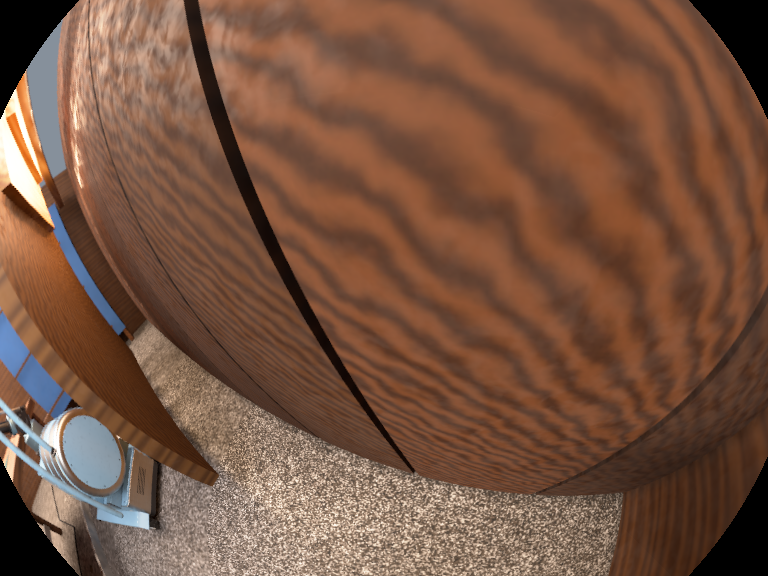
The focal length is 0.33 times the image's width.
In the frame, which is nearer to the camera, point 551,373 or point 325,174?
point 325,174

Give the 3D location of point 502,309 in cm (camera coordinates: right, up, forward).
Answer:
(7.3, -1.3, 14.3)

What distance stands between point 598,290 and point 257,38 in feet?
0.790

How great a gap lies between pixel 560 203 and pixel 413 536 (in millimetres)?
969

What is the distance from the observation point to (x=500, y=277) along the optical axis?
130 millimetres

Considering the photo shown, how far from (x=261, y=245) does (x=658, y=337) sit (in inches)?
12.49

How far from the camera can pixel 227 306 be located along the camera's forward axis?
32.4 centimetres

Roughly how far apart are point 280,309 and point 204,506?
1295 mm

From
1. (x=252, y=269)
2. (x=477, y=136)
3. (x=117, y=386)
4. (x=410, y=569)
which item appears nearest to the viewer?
(x=477, y=136)

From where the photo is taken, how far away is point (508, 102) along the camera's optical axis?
0.074 m

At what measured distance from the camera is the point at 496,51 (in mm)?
61

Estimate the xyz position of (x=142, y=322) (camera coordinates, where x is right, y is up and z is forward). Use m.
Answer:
(-3.282, -0.469, 2.295)

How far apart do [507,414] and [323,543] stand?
0.907m

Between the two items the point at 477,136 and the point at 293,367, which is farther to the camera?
the point at 293,367

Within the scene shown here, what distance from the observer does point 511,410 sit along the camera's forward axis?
0.215 m

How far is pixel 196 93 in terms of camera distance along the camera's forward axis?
0.113 m

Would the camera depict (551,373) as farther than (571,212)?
Yes

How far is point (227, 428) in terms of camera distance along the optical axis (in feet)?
3.301

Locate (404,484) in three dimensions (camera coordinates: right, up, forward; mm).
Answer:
(73, -699, 708)

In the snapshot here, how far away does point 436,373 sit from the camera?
21.6 cm

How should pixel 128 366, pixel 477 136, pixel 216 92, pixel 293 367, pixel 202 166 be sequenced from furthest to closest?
pixel 128 366, pixel 293 367, pixel 202 166, pixel 216 92, pixel 477 136

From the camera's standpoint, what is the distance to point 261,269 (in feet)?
0.716

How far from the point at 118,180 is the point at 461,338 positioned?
63.5 cm
